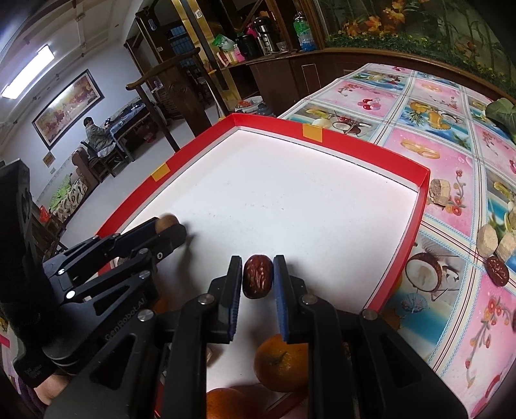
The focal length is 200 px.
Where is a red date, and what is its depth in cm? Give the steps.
Position in the image: (257, 281)
Endpoints: (256, 299), (259, 254)
Size in the image = sqrt((259 - 256)**2 + (299 - 254)**2) = 45 px
True size ~ 2.7 cm
Depth = focal length * true size / size in the image = 200 * 2.7 / 45 = 12.0 cm
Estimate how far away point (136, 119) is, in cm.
276.7
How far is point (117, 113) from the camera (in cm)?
319.2
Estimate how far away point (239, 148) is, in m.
0.24
